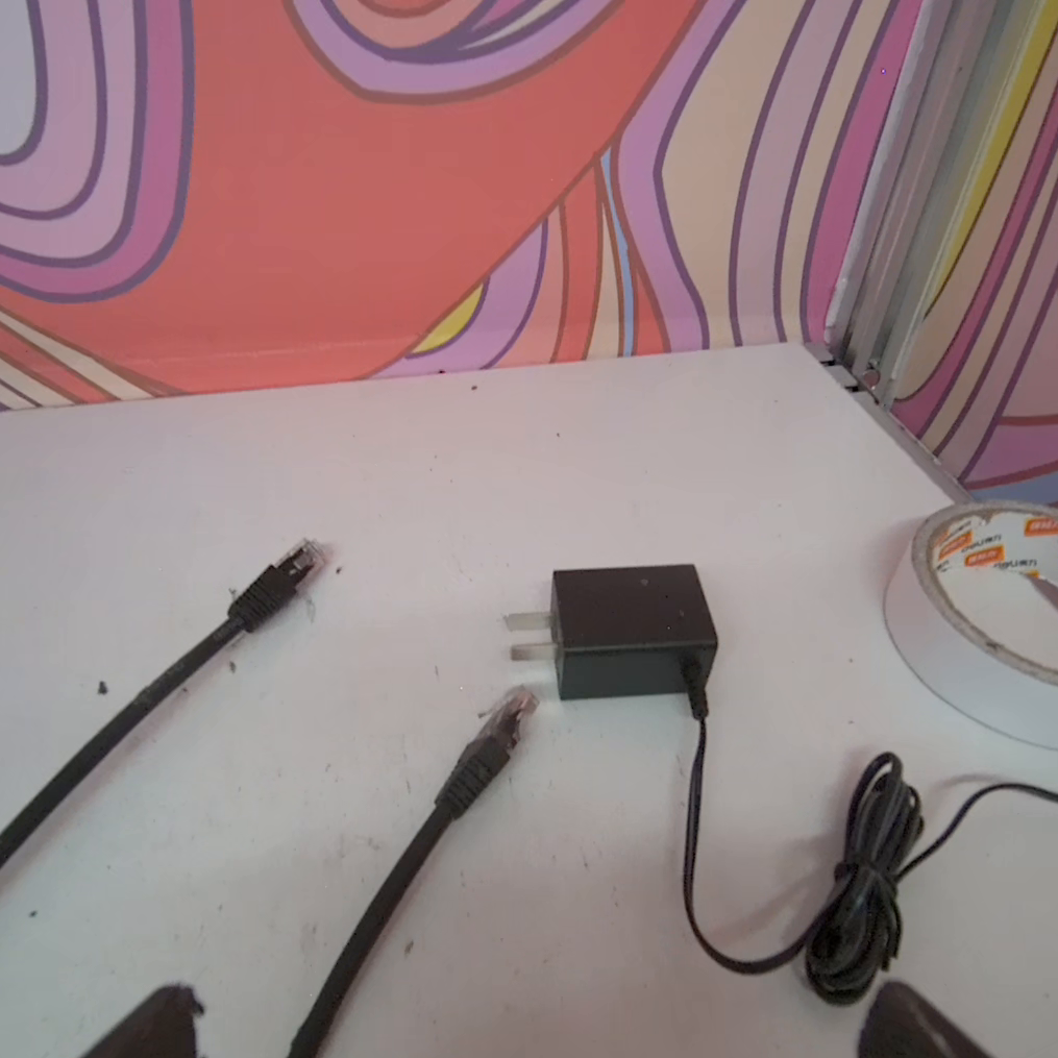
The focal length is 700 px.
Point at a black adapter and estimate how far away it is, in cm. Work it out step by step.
Location: (632, 618)
Endpoints: (609, 568), (615, 697)
Span in the image = √((615 - 609)² + (697 - 568)²) = 129 px
Physical span ≈ 4.0 cm
Depth = focal length · physical span / span in the image = 700 · 4.0 / 129 = 21.7 cm
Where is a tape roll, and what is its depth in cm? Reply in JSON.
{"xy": [1028, 540], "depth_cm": 25.9}
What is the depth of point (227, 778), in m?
0.212
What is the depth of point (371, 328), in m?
0.398
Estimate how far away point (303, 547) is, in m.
0.269
